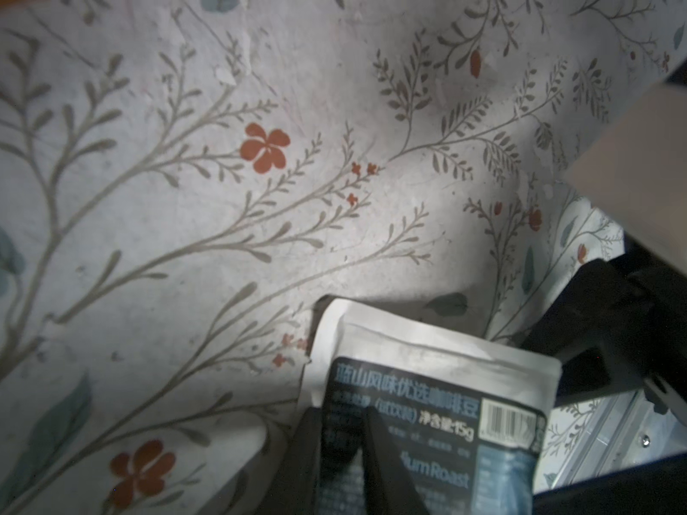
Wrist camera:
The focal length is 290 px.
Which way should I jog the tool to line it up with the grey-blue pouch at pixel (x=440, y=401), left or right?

right

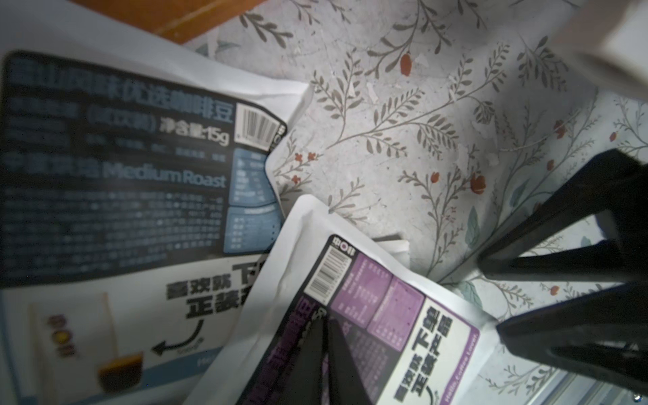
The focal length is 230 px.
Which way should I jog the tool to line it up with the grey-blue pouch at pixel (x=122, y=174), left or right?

left

